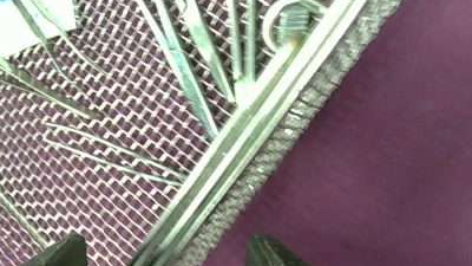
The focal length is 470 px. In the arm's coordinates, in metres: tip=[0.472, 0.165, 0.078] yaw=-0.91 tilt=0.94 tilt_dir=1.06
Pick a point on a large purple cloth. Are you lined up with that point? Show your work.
Large purple cloth: pixel (420, 192)
Spot straight below the gripper: (164, 242)
Error right in the image ≈ 0.073 m
Error up in the image ≈ 0.016 m
Image right, in the arm's axes = (cos(yaw), sin(yaw)) = (cos(-0.91), sin(-0.91)) = (0.614, -0.790)
Image up, in the arm's axes = (-sin(yaw), cos(yaw)) = (0.790, 0.614)
Move = error right × image right + error up × image up = 0.073 × (0.614, -0.790) + 0.016 × (0.790, 0.614) = (0.057, -0.048) m
Target = tip + move = (0.472, 0.165) + (0.057, -0.048) = (0.529, 0.117) m
Length of the move = √(0.057² + (-0.048)²) = 0.075 m
Lined up (within 0.02 m)? 0.075 ≥ 0.02, so no
